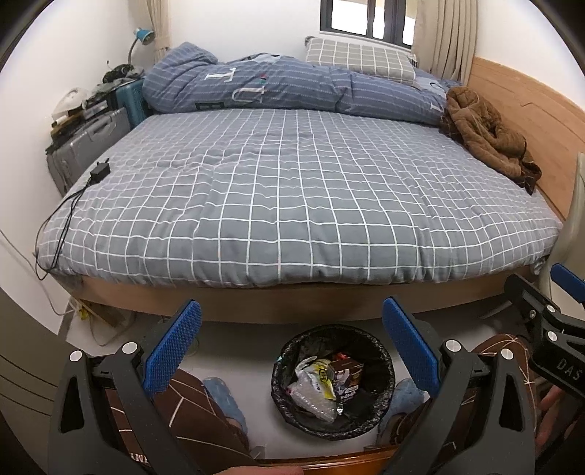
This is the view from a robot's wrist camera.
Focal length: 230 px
At which pixel can you see the bin, and how far away, in centimeters? Answer 'absent' if you can't see it.
Answer: column 333, row 380, 49.4 cm
Compute the depth of the spot at column 169, row 309 in camera coordinates.
Answer: The camera is 48.4 cm from the spot at column 169, row 309.
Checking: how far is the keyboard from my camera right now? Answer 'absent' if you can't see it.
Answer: absent
